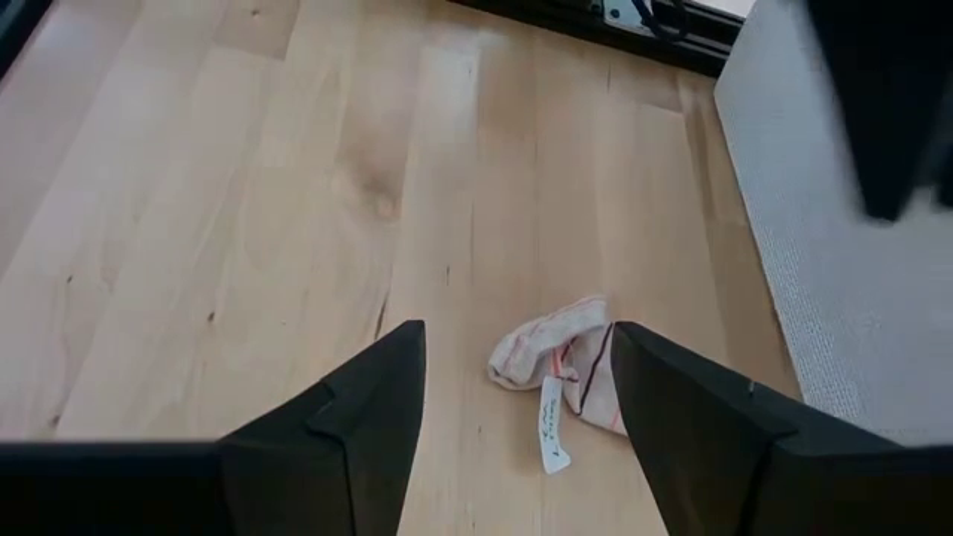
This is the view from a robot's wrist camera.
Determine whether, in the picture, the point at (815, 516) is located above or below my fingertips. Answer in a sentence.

The point at (815, 516) appears below the fingertips in the picture.

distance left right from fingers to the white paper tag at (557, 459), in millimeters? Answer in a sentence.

Taken left-right from the claw, the white paper tag at (557, 459) is located 38 mm right.

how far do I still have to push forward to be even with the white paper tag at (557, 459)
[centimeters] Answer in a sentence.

The remaining forward travel before the fingers are even with the white paper tag at (557, 459) is 12.5 cm.

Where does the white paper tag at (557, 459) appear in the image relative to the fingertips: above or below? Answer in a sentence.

In the image, the white paper tag at (557, 459) is below the fingertips.

